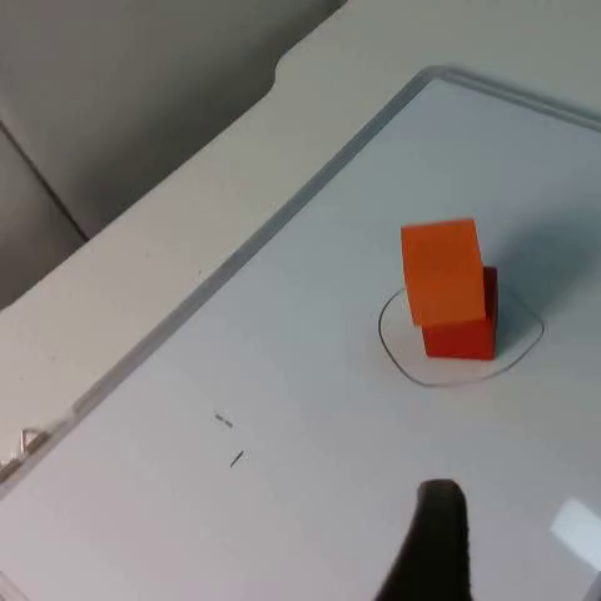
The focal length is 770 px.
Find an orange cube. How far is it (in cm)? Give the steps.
Location: (443, 276)
Edges: (437, 222), (449, 322)
Apparent size = sqrt((449 - 437)**2 + (322 - 222)**2) = 101 px
Actual size ~ 6.7 cm
Depth = focal length * actual size / apparent size = 770 * 6.7 / 101 = 51.1 cm
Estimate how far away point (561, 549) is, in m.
0.472
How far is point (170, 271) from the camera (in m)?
0.662
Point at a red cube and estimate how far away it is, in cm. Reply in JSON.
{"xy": [466, 338], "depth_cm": 53.3}
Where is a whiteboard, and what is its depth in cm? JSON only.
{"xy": [271, 432], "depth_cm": 54.5}
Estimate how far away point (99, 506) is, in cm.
53.2
